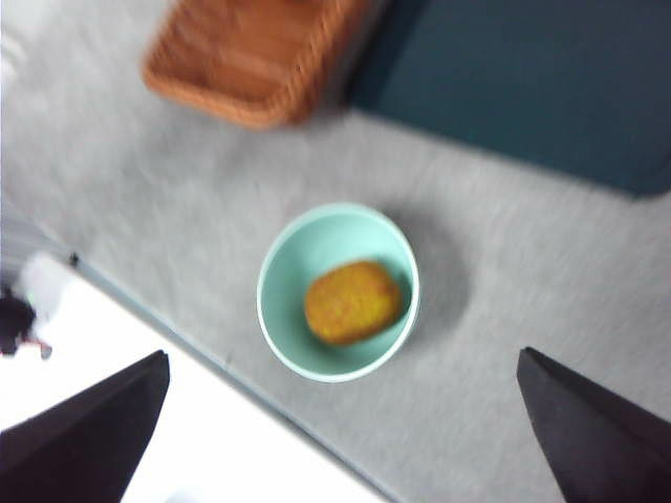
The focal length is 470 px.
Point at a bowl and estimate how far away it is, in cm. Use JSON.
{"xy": [315, 246], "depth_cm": 36.1}
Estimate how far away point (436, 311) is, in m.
0.342
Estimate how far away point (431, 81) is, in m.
0.386
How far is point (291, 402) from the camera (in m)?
0.369
